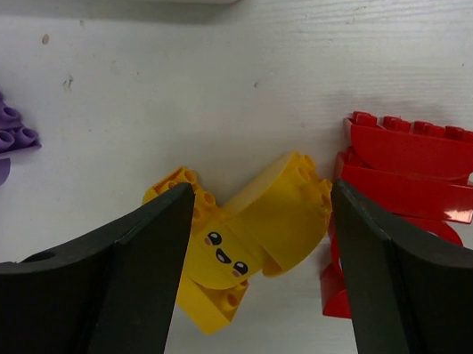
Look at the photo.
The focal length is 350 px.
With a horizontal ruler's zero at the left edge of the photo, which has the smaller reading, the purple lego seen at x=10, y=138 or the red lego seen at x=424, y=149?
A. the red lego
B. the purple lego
B.
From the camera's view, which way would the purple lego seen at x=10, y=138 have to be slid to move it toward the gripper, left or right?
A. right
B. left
A.
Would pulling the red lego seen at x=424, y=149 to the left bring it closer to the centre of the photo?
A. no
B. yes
B.
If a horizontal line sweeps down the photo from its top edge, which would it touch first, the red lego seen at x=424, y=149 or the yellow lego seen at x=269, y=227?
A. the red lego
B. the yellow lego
A.
